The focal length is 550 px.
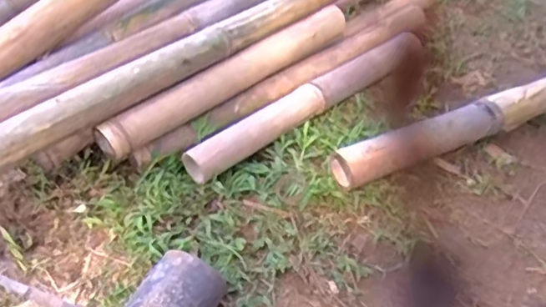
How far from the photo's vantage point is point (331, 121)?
1133mm

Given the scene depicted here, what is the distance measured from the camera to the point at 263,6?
3.614ft

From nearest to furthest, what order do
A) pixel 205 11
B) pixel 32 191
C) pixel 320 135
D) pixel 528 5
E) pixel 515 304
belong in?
pixel 515 304 < pixel 32 191 < pixel 320 135 < pixel 205 11 < pixel 528 5

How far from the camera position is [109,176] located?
1004 millimetres

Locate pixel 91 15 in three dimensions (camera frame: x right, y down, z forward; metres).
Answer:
(-0.341, -0.259, 1.040)

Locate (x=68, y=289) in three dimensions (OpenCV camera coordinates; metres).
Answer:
(-0.314, 0.208, 0.848)

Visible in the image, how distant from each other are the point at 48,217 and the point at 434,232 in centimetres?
65.6

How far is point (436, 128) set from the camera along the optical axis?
105.2 cm

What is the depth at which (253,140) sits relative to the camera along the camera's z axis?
1013 millimetres

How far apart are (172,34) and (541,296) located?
79.9 centimetres

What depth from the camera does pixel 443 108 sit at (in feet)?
4.06

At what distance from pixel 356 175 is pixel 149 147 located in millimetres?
371

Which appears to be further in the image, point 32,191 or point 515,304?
point 32,191

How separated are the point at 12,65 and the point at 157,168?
32.4 centimetres

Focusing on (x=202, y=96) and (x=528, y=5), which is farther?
(x=528, y=5)

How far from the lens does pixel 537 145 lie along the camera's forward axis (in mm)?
1151

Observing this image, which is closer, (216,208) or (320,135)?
(216,208)

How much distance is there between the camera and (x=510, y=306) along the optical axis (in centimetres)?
85.7

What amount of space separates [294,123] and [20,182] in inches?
20.05

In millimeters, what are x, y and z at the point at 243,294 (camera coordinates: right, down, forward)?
(-45, 215, 841)

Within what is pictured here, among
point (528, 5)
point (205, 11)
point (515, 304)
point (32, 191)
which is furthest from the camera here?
point (528, 5)

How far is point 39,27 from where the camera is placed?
100.8cm

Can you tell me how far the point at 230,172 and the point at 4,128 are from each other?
37.7 centimetres
